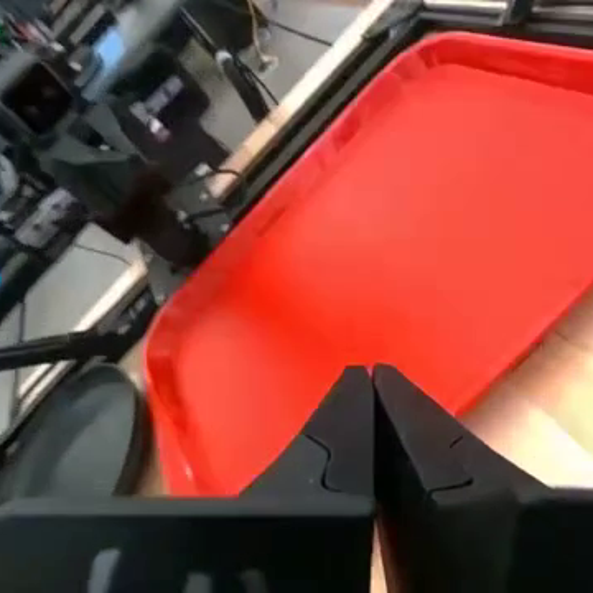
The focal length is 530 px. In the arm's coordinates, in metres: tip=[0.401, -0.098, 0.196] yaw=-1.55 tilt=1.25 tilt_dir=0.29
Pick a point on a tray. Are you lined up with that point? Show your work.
Tray: at (514, 150)
Going straight down, the gripper lands: right of the picture
Offset right in the picture ≈ 0.043 m, after correcting for the viewing angle (in raw pixels, the point is left of the landing spot)
Offset up in the picture ≈ 0.292 m
Picture right, in the arm's axes = (cos(yaw), sin(yaw)) = (cos(-1.55), sin(-1.55)) = (0.021, -1.000)
Picture up, in the arm's axes = (-sin(yaw), cos(yaw)) = (1.000, 0.021)
Move = offset right · picture right + offset up · picture up = 0.043 · (0.021, -1.000) + 0.292 · (1.000, 0.021) = (0.293, -0.037) m
New position = tip + move = (0.401, -0.098) + (0.293, -0.037) = (0.694, -0.135) m
Length of the move = √(0.293² + (-0.037)²) = 0.295 m
Lined up (within 0.02 m)? 0.295 ≥ 0.02, so no
